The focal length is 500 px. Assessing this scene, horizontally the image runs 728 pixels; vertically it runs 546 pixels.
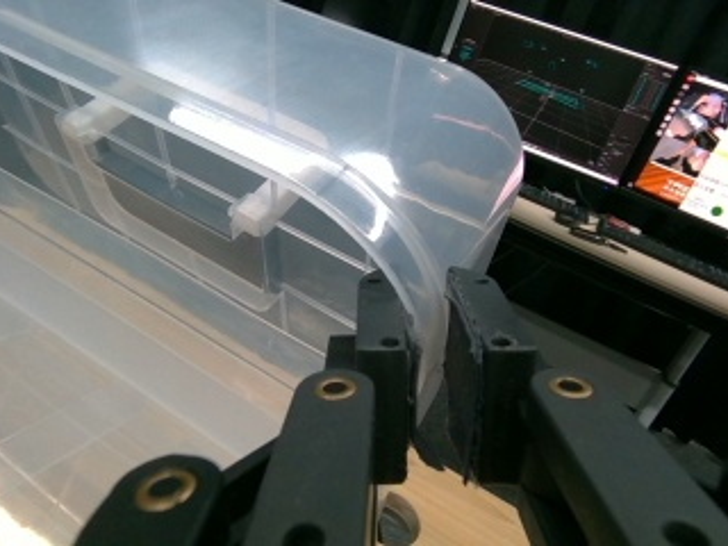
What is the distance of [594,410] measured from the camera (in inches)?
2.56

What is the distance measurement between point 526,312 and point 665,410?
79.7 cm

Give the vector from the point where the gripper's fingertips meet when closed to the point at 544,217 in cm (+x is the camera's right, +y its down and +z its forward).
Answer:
(43.3, -14.6, 108.8)

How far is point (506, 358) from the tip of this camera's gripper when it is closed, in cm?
3.7

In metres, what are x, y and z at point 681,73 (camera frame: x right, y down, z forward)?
(0.856, -0.537, 1.291)

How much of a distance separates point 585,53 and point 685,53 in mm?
264

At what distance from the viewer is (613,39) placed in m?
1.354

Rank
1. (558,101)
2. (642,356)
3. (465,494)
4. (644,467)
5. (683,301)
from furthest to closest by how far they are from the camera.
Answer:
(642,356)
(558,101)
(683,301)
(465,494)
(644,467)

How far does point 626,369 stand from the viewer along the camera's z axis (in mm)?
1487

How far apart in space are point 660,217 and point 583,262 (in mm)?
627

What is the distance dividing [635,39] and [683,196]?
461 millimetres

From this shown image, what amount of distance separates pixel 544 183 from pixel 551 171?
0.039 meters

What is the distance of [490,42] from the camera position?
1465 mm

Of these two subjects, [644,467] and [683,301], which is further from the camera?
[683,301]

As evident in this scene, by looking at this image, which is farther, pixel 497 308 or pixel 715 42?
pixel 715 42

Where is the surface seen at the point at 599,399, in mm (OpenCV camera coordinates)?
(33, 18, 67)

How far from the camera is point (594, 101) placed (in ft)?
4.564

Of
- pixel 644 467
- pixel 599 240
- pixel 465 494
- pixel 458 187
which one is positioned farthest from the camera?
pixel 599 240

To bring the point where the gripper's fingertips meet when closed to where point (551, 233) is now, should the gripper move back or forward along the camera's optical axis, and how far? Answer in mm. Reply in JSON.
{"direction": "forward", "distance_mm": 923}

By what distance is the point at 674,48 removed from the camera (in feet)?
4.355

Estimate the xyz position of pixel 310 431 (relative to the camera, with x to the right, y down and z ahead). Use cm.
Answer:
(-0.7, 2.0, 6.3)

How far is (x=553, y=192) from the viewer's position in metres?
1.508

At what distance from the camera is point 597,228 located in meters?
1.256

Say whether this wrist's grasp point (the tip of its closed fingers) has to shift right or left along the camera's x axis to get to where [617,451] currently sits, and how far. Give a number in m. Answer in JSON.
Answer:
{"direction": "right", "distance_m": 0.017}

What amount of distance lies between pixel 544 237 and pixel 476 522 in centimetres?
72.2

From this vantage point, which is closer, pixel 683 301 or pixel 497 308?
pixel 497 308

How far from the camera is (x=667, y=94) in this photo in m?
1.315
